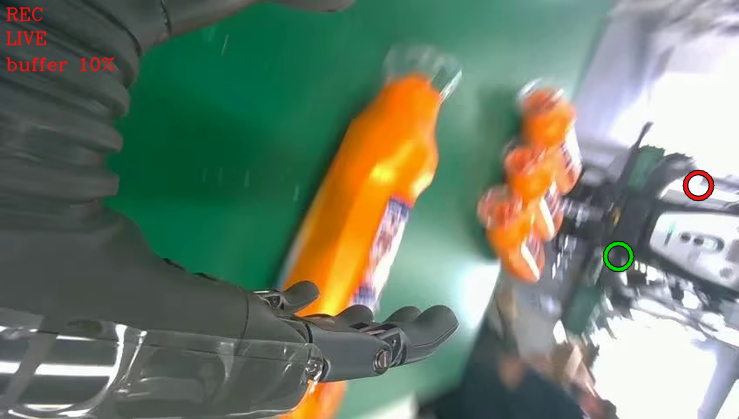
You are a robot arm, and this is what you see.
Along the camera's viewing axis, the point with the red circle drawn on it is 67.8 cm out.
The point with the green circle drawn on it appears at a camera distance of 73.5 cm.
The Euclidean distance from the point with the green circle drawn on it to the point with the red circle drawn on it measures 18.3 cm.
